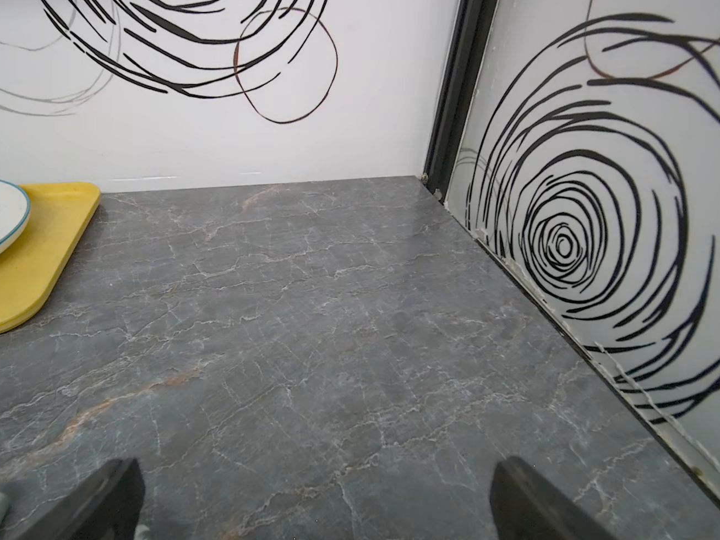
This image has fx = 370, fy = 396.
[request] Nearer to camera: point <271, 146>, or point <185, 230>?
[reply] point <185, 230>
[request] Please give distance of point <405, 63> from point <262, 145>. (Unit: centimetres) A rough figure will do. Leave out the unit.
[reply] 20
[request] depth from camera for point <72, 302>
(Unit: centimetres) A rough figure will do. Leave out the unit.
[reply] 27
[request] Is point <326, 391> in excess of 40 centimeters from the lens?
[reply] No.
[request] Please compute the straight-line distance between point <72, 302> and point <271, 146>. (Unit: centimetres) A rough figure will do. Leave out the unit.
[reply] 28
